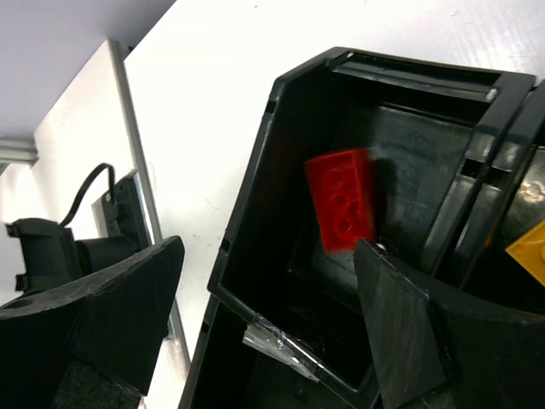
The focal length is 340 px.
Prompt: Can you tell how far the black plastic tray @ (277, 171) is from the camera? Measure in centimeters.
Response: 21.4 cm

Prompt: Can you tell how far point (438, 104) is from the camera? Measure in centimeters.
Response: 19.0 cm

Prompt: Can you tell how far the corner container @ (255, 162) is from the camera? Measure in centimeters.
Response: 20.0 cm

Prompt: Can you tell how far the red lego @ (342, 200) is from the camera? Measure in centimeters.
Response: 21.4 cm

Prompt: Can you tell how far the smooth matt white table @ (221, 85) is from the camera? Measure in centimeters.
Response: 33.3 cm

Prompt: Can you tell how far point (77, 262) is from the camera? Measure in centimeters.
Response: 33.3 cm

